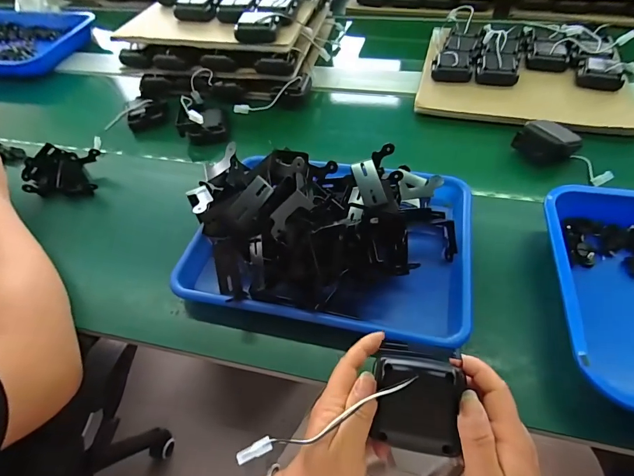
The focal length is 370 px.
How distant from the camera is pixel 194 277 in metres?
0.44

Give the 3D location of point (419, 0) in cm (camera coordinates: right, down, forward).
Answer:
(25.4, -58.3, 90.1)

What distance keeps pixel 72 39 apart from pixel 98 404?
813 millimetres

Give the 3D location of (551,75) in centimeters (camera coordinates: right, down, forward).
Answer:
(43.7, -30.2, 67.4)

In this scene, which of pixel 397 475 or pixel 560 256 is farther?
pixel 397 475

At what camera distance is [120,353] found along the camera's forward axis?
657 millimetres

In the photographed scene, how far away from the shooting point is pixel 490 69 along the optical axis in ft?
2.14

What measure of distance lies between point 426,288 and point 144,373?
86.9cm

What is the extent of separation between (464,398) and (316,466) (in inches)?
4.55

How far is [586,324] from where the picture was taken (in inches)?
16.61

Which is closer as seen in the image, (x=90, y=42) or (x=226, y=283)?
(x=226, y=283)

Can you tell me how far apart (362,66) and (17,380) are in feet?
3.48

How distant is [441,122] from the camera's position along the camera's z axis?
2.095 feet

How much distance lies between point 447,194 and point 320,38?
522 mm

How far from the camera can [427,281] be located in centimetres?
43.1

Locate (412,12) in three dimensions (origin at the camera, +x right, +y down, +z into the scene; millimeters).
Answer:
(243, -567, 926)

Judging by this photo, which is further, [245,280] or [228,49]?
[228,49]

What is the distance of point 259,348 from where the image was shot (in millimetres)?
446

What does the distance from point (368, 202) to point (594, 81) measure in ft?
1.75

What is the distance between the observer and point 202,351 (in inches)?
17.27

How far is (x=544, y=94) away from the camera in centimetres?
64.2

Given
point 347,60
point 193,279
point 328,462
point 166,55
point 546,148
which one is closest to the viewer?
point 328,462

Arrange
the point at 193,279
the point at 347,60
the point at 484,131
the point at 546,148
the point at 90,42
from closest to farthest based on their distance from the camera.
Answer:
the point at 193,279 < the point at 546,148 < the point at 484,131 < the point at 90,42 < the point at 347,60
